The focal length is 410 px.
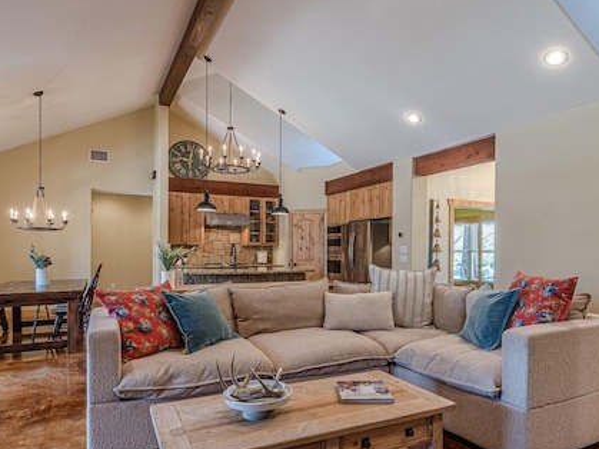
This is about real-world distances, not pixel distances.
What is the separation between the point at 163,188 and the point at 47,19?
4156mm

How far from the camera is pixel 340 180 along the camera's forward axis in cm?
732

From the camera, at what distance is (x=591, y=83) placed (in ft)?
11.7

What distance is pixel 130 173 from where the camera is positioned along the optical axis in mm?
7807

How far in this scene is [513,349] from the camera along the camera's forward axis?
2.10 m

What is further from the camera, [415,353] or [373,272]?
[373,272]

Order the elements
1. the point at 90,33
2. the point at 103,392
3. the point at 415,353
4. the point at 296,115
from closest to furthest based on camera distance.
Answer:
the point at 103,392 → the point at 415,353 → the point at 90,33 → the point at 296,115

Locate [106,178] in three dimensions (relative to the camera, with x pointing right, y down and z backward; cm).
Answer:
(-346, -81, -761)

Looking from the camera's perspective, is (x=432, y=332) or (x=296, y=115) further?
(x=296, y=115)

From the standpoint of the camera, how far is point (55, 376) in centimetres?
373

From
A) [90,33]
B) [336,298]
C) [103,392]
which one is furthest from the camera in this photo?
[90,33]

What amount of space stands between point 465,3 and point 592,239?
7.58 ft

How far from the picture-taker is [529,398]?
202cm

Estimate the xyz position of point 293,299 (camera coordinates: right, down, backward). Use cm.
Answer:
(-4, 62, -334)

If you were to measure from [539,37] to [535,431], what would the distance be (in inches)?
115

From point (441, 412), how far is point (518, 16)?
3.02 meters

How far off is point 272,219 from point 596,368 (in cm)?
722

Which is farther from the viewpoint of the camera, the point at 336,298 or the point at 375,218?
the point at 375,218

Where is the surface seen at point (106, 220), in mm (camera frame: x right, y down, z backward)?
(-4080, -48, -8893)

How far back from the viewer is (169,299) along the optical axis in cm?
273

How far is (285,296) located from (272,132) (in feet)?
16.7

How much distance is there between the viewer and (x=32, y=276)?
7022 mm

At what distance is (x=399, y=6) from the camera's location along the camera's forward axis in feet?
11.9
